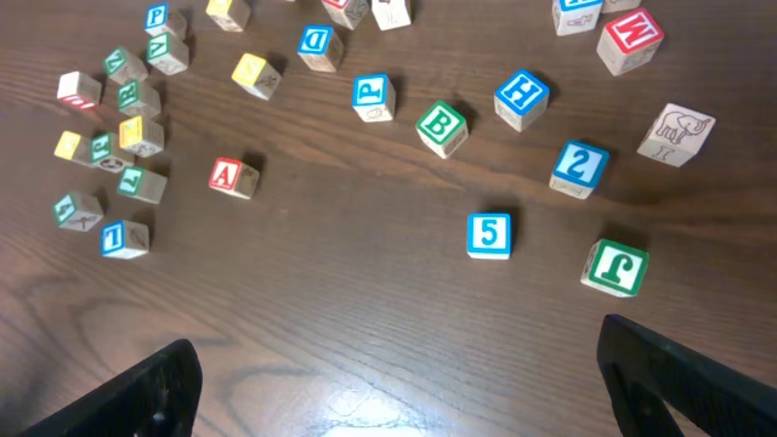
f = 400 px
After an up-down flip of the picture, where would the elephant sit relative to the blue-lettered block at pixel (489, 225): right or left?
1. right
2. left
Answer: 1
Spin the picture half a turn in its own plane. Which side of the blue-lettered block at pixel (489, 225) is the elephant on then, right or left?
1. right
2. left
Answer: 2
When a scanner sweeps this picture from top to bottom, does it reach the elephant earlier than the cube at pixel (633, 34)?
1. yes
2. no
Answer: 2
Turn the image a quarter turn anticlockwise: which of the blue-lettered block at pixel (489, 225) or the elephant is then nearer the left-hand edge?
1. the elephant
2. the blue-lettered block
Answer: 1
